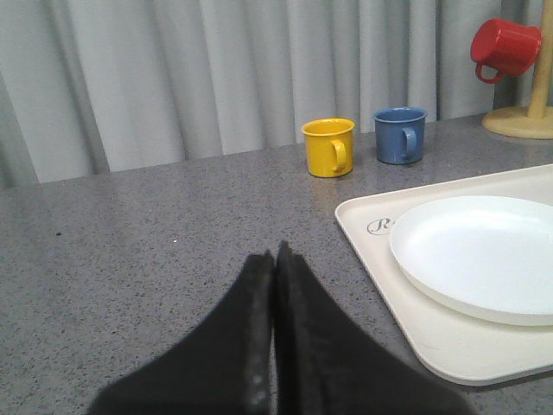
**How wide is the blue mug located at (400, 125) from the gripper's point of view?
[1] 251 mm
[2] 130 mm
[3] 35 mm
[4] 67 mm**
4

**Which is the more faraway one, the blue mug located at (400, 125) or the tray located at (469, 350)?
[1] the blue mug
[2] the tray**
1

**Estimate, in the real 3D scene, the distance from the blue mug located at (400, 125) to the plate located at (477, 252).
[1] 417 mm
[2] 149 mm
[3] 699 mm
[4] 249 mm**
4

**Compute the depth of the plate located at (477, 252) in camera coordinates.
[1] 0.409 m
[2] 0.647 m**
1

